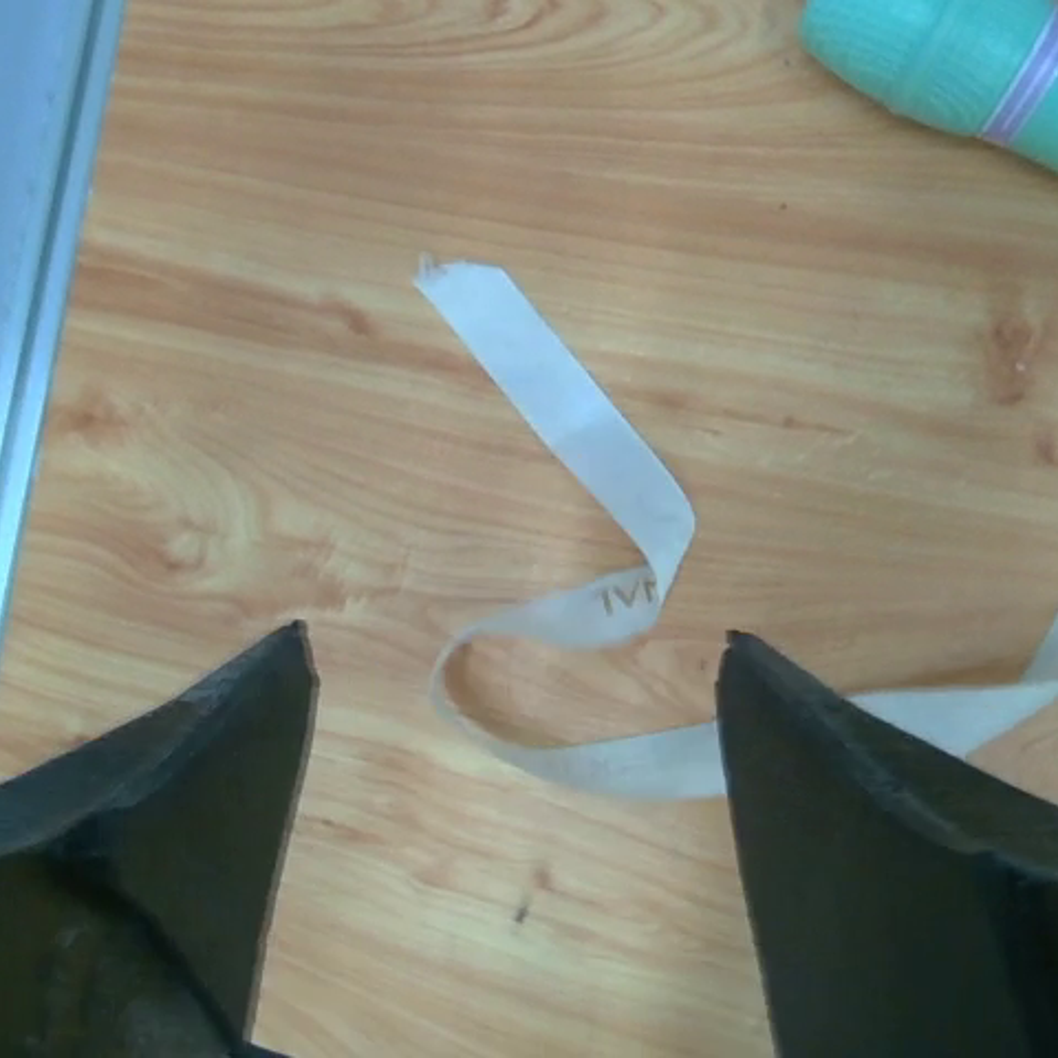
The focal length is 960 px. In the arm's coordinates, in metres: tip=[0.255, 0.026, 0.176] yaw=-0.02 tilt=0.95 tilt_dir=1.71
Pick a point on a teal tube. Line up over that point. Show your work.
Teal tube: at (997, 71)
Where the gripper would land: (619, 613)
Offset right in the picture: about 0.104 m
Offset up in the picture: about 0.149 m
Picture right, in the arm's axes = (cos(yaw), sin(yaw)) = (cos(-0.02), sin(-0.02)) = (1.000, -0.020)
Picture up, in the arm's axes = (-sin(yaw), cos(yaw)) = (0.020, 1.000)
Move = offset right * picture right + offset up * picture up = 0.104 * (1.000, -0.020) + 0.149 * (0.020, 1.000) = (0.107, 0.147) m
Target = tip + move = (0.255, 0.026) + (0.107, 0.147) = (0.362, 0.173) m
Distance to move = sqrt(0.107^2 + 0.147^2) = 0.182 m
Lined up before the move (within 0.02 m)? 0.182 >= 0.02, so no
